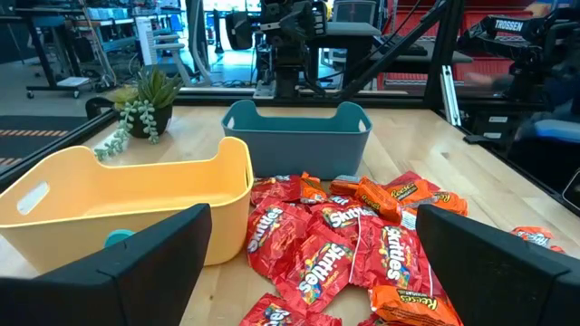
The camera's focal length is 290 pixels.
Operator: distance gripper fingertips→the red candy packet seen at (314,277)?
A. 4.9 centimetres B. 9.0 centimetres C. 16.5 centimetres D. 30.3 centimetres
Robot: C
Operator: distance gripper fingertips→the yellow bin seen at (77,199)?
A. 57.2 centimetres B. 32.7 centimetres
Robot: B
Operator: distance gripper fingertips→the teal bin seen at (314,145)?
A. 17.5 centimetres B. 11.4 centimetres C. 27.0 centimetres D. 7.4 centimetres
Robot: C
